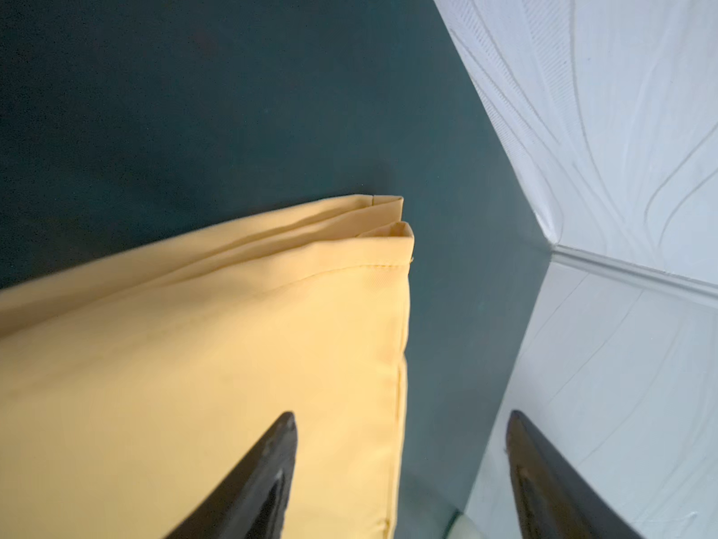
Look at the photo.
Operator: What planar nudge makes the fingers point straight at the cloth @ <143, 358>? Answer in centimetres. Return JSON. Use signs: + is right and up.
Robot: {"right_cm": -8.4, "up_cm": 1.6}
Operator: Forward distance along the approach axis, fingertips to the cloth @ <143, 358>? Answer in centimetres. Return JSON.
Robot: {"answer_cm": 1.6}
